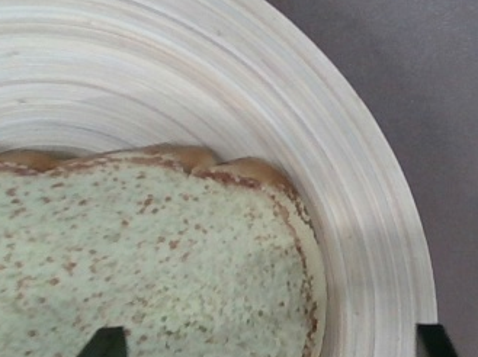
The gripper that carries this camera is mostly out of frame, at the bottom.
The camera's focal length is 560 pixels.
In the wrist camera image, the vertical offset of the bread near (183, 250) from the gripper's pointing line is 1.4cm up.
In the plane perpendicular to the gripper's axis, the tool must move to align with the plate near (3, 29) by 10.0cm left and 9.4cm up.
The axial distance from the jaws to the plate is 5.2cm.
The bread lies ahead of the gripper tips, along the gripper axis, by 4.1cm.
